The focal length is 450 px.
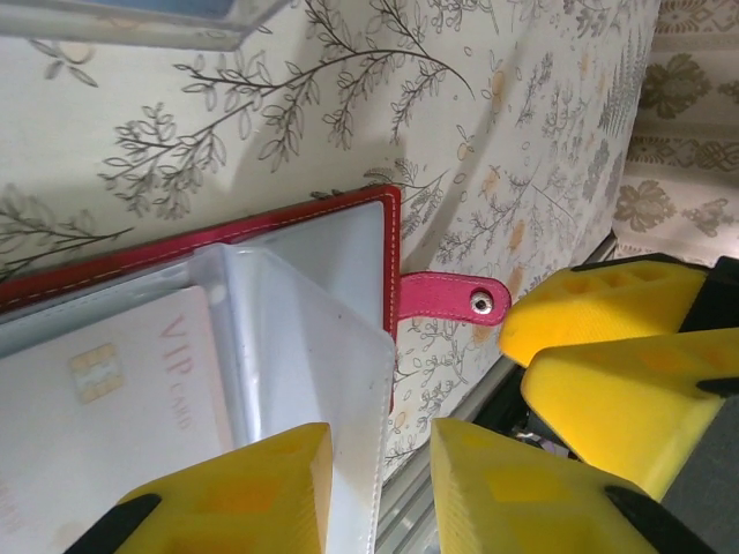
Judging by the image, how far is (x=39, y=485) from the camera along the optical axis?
95 mm

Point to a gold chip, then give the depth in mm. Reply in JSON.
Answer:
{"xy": [95, 369], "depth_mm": 98}

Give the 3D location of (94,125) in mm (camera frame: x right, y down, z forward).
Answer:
(-55, -30, 88)

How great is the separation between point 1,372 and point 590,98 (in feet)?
1.258

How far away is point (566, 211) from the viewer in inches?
14.62

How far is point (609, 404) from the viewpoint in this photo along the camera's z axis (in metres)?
0.103

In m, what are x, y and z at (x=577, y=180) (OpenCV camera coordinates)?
(0.171, -0.081, 0.375)

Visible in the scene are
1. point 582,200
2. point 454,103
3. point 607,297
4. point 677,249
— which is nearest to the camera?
point 607,297

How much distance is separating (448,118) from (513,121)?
0.233ft

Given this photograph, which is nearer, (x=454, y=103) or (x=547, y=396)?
(x=547, y=396)

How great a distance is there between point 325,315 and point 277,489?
0.047 meters

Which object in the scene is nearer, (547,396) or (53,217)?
(53,217)

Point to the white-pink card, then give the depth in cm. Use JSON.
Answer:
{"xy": [127, 404], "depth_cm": 10.5}

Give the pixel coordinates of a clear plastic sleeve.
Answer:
(312, 346)

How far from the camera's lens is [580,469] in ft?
0.223

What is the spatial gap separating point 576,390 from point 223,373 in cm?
9.3

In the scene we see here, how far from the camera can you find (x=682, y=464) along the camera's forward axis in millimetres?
95

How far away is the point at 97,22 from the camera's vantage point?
0.084 metres

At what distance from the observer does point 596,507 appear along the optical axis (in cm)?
5.8

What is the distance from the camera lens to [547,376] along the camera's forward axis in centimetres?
11.3
